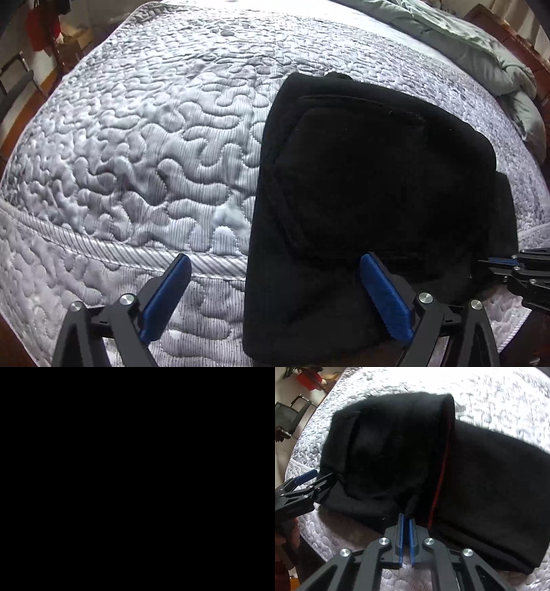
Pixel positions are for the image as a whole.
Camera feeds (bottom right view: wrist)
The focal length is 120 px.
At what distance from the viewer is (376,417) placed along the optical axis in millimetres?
134

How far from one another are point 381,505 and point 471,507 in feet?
0.33

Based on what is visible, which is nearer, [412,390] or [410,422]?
[410,422]

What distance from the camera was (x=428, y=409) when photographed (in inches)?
4.38

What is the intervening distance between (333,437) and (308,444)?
0.30 meters

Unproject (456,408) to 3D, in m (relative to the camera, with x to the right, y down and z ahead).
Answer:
(0.077, -0.122, 0.180)

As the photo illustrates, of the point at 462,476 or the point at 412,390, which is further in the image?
the point at 412,390

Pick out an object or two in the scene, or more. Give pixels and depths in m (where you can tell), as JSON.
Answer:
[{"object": "legs", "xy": [497, 486], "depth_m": 0.112}, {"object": "black chair", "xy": [284, 415]}]

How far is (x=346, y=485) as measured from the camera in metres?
0.15

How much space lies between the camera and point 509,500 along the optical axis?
10.4 cm

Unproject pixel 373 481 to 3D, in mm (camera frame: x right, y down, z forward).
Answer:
(-46, 2, 143)

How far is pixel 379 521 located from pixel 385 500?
0.03 m

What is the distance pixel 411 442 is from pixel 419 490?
49mm

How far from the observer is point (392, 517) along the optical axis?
5.16 inches

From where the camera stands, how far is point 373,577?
0.145ft

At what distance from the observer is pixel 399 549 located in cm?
7.0

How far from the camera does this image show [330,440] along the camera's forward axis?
16.4 centimetres

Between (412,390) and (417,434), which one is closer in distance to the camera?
(417,434)
